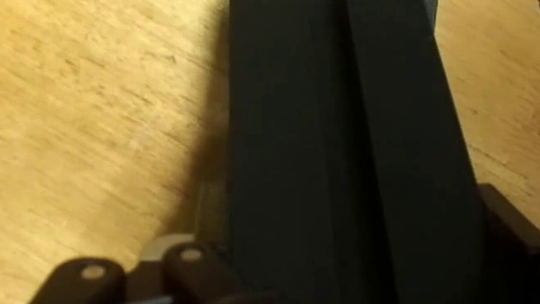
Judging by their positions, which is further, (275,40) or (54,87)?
(54,87)

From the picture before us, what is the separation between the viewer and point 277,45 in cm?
17.2

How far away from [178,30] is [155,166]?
0.175ft

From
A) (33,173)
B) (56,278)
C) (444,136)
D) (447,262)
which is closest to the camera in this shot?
(56,278)

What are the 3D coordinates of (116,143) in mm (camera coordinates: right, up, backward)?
(-58, 3, -226)

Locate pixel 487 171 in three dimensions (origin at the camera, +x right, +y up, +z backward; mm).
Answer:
(87, -8, -249)

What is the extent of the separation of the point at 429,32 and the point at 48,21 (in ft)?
0.453

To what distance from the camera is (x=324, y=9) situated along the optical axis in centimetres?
19.7

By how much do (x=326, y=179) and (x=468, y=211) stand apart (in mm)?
35

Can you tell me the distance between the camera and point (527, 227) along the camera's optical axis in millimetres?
141

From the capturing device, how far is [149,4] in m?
0.229

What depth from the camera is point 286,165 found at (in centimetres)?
15.0

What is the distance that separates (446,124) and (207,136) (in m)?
0.098

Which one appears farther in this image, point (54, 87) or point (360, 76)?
point (54, 87)

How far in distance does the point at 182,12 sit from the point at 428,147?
117 millimetres

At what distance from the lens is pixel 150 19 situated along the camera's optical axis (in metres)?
0.229

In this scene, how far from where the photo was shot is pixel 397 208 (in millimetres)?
147

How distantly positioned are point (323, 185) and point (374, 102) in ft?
0.104

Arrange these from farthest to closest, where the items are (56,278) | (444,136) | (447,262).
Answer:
(444,136) > (447,262) > (56,278)

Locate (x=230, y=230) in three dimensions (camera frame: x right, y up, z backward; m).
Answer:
(-0.009, -0.018, -0.139)

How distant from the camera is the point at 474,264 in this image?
0.141m

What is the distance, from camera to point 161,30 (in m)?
0.230
